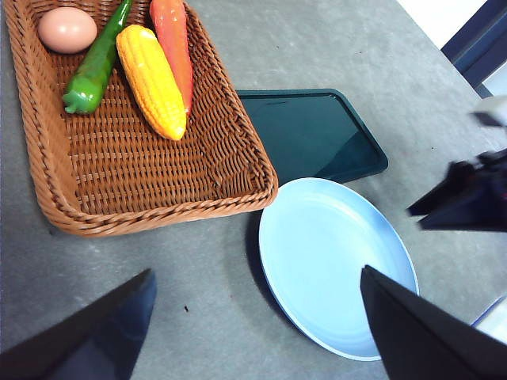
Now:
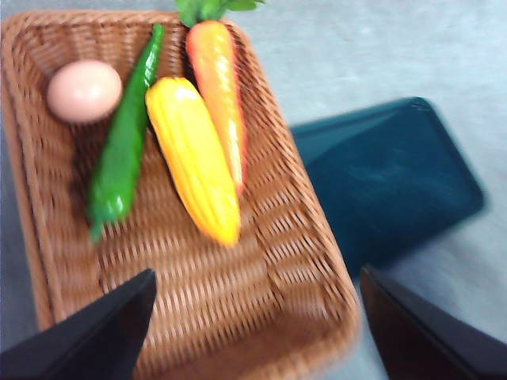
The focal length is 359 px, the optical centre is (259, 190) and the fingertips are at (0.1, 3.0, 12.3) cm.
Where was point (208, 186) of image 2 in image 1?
[162, 92]
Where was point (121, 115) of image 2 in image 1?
[96, 48]
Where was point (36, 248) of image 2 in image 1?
[31, 108]
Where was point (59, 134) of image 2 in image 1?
[46, 56]
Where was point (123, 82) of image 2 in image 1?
[99, 29]
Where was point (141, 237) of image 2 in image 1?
[104, 132]
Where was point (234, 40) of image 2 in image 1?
[186, 12]
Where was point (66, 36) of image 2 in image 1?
out of view
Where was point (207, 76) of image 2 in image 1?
[164, 29]
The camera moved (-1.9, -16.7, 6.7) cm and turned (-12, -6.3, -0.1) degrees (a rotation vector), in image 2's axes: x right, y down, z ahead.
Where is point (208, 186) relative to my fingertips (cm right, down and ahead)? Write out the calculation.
Same point in image 1: (162, 92)
Lens distortion: small
Corrected for the turn = (162, 92) rotated by (12, 6.3, 0.1) degrees = (197, 8)
Parallax in y = 8 - 186 = -178 px
Pixels from centre = 8 - 190 = -182 px
Depth = (focal length * move down - pixels from centre * move ahead) / parallax = (359 * (-16.7) - (-182) * 6.7) / (-178) = (-5995.3 - (-1219.4)) / (-178) = -4775.9 / (-178) = 26.8 cm
Right of the camera = (x - centre x) * depth / focal length = (208 - 259) * 26.8 / 359 = -3.8 cm
Down from the camera = (y - centre y) * depth / focal length = (186 - 190) * 26.8 / 359 = -0.3 cm
Offset = (right, down, depth) - fingertips = (-3.8, -0.3, 26.8) - (0.1, 3.0, 12.3) = (-3.9, -3.3, 14.5) cm
Between the fingers? no
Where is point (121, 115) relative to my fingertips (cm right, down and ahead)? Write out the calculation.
Same point in image 1: (96, 48)
Lens distortion: small
Corrected for the turn = (96, 48) rotated by (12, 6.3, 0.1) degrees = (127, -39)
Parallax in y = -39 - 115 = -154 px
Pixels from centre = -39 - 190 = -229 px
Depth = (focal length * move down - pixels from centre * move ahead) / parallax = (359 * (-16.7) - (-229) * 6.7) / (-154) = (-5995.3 - (-1534.3)) / (-154) = -4461 / (-154) = 29.0 cm
Right of the camera = (x - centre x) * depth / focal length = (121 - 259) * 29.0 / 359 = -11.1 cm
Down from the camera = (y - centre y) * depth / focal length = (115 - 190) * 29.0 / 359 = -6.1 cm
Offset = (right, down, depth) - fingertips = (-11.1, -6.1, 29.0) - (0.1, 3.0, 12.3) = (-11.2, -9.1, 16.7) cm
Between the fingers? no
